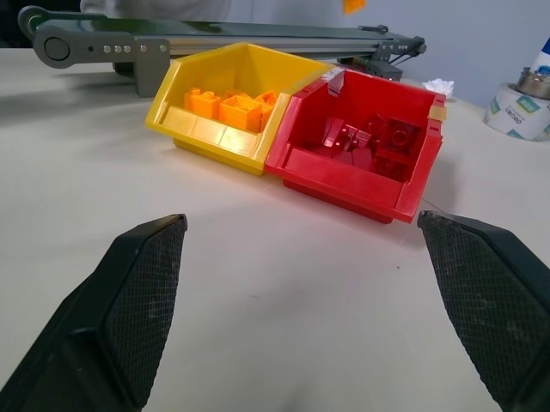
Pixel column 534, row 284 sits 6 centimetres from the camera.
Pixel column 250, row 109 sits 32 centimetres from the camera.
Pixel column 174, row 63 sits 30 centimetres from the camera.
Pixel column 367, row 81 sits 37 centimetres from the camera.
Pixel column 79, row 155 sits 29 centimetres from the camera.
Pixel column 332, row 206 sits 28 centimetres from the camera.
